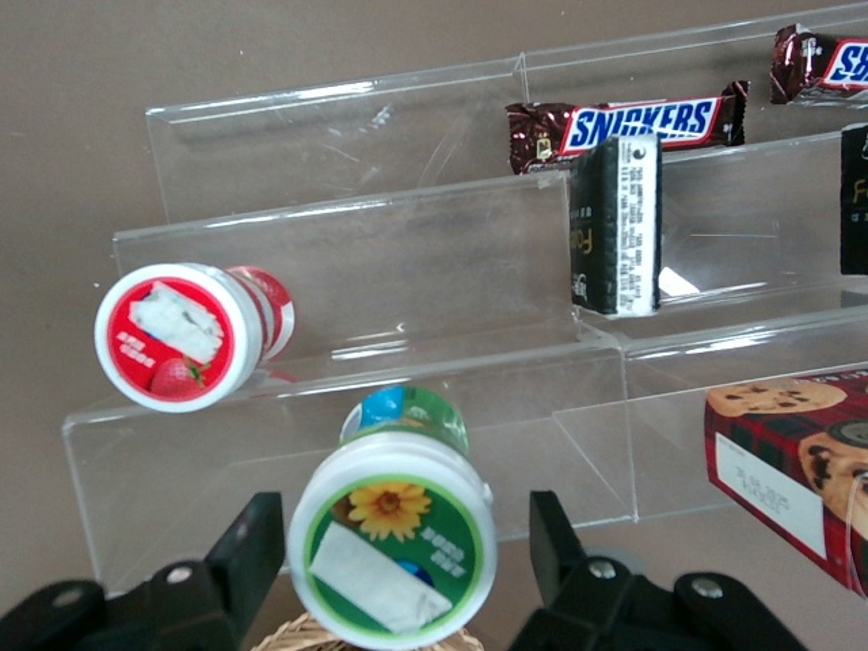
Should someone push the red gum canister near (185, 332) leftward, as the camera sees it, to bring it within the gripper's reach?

no

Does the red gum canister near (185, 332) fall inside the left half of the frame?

yes

